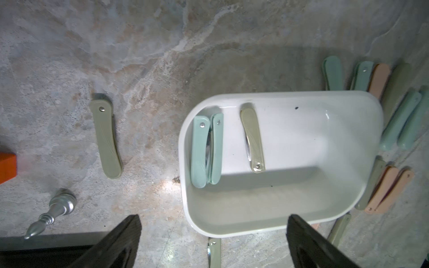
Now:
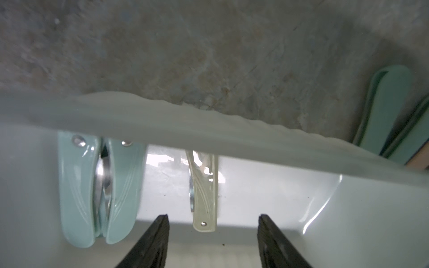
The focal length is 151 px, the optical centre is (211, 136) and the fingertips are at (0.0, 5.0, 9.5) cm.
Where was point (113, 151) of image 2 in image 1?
[214, 128]
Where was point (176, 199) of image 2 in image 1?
[239, 156]
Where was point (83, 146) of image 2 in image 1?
[203, 127]
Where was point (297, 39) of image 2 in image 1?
[279, 59]
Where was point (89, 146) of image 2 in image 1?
[205, 127]
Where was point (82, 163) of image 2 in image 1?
[202, 135]
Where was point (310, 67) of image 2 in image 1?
[289, 68]
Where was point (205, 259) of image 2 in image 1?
[263, 195]
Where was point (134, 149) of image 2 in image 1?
[220, 126]
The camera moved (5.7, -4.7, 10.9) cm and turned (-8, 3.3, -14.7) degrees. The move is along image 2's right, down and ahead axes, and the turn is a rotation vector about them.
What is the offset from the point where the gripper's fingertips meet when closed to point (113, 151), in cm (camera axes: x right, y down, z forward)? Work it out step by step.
Same point in image 1: (214, 128)
Lens distortion: small
Without the rotation = (214, 128) rotated by (8, -3.3, 14.7) degrees = (210, 107)
Parallax in x = 210 - 113 = 97 px
Pixels from centre = 210 - 211 = -1 px
Depth = (focal length * move right - pixels from centre * move ahead) / parallax = (151 * 5.7 - (-1) * 10.9) / 97 = (860.7 - (-10.9)) / 97 = 871.6 / 97 = 9.0 cm
Right of the camera = (x - centre x) * depth / focal length = (113 - 211) * 9.0 / 151 = -5.8 cm
Down from the camera = (y - centre y) * depth / focal length = (151 - 136) * 9.0 / 151 = 0.9 cm
Offset = (right, down, depth) - fingertips = (-5.8, 0.9, 9.0) - (0.0, 5.0, 9.5) = (-5.8, -4.1, -0.5) cm
Is that point where the fingertips would close? no
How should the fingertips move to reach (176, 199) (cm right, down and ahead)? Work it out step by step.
Same point in image 1: (239, 156)
Lens distortion: small
Without the rotation = (239, 156) rotated by (8, -3.3, 14.7) degrees = (227, 140)
Parallax in y = 140 - 199 = -59 px
Pixels from centre = 140 - 136 = 4 px
Depth = (focal length * move down - pixels from centre * move ahead) / parallax = (151 * (-4.7) - 4 * 10.9) / (-59) = (-709.7 - 43.6) / (-59) = -753.3 / (-59) = 12.8 cm
Right of the camera: about -3.0 cm
Down from the camera: about 5.0 cm
Offset = (right, down, depth) - fingertips = (-3.0, 5.0, 12.8) - (0.0, 5.0, 9.5) = (-3.0, 0.0, 3.3) cm
Is that point where the fingertips would close? no
